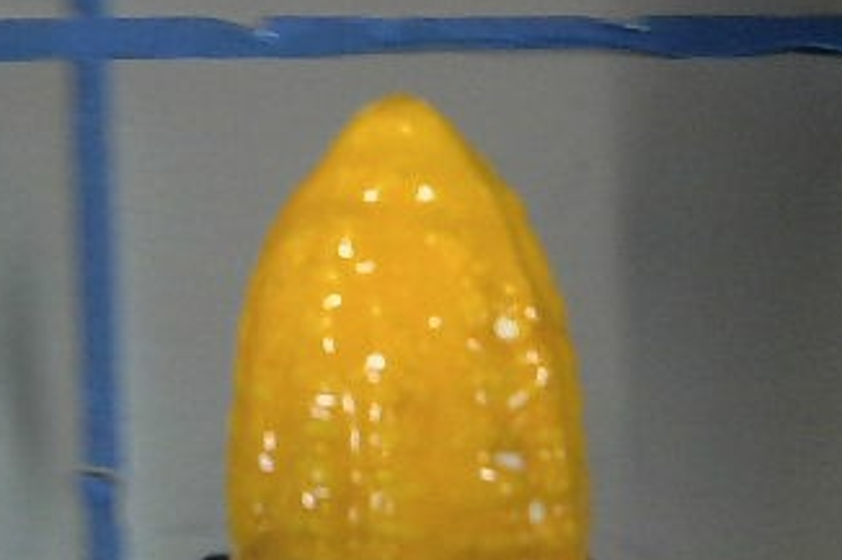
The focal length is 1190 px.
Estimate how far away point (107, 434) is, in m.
0.285
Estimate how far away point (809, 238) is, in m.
0.279
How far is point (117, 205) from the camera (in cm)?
28.2
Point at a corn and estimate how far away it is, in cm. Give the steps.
Location: (406, 483)
Endpoints: (228, 454), (582, 454)
Size in the image = 582 - 228 = 354 px
True size ≈ 3.9 cm
Depth = focal length × true size / size in the image = 1190 × 3.9 / 354 = 13.1 cm
